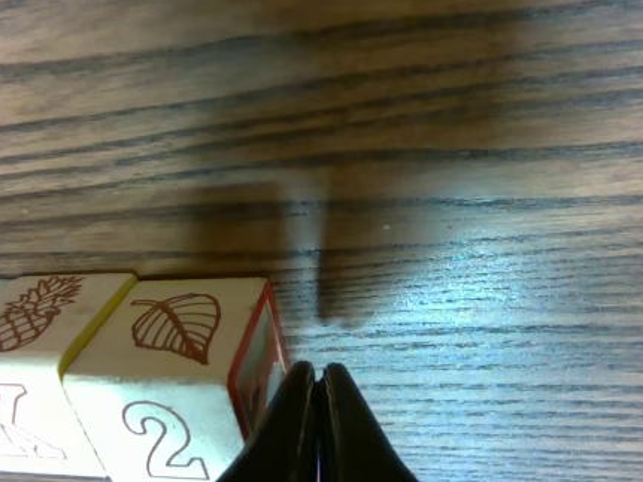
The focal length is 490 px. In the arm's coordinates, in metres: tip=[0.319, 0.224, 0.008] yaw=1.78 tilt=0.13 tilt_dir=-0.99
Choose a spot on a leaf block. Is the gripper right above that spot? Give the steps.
Leaf block: pixel (185, 336)
Going straight down, the gripper lands at: (324, 338)
Offset right in the picture ≈ -0.024 m
Offset up in the picture ≈ 0.014 m
Picture right, in the arm's axes = (cos(yaw), sin(yaw)) = (cos(1.78), sin(1.78)) = (-0.208, 0.978)
Picture up, in the arm's axes = (-sin(yaw), cos(yaw)) = (-0.978, -0.208)
Move = offset right × picture right + offset up × picture up = -0.024 × (-0.208, 0.978) + 0.014 × (-0.978, -0.208) = (-0.009, -0.026) m
New position = tip + move = (0.319, 0.224) + (-0.009, -0.026) = (0.310, 0.198) m
Length of the move = √((-0.009)² + (-0.026)²) = 0.028 m
Lined up (within 0.02 m)? 0.028 ≥ 0.02, so no
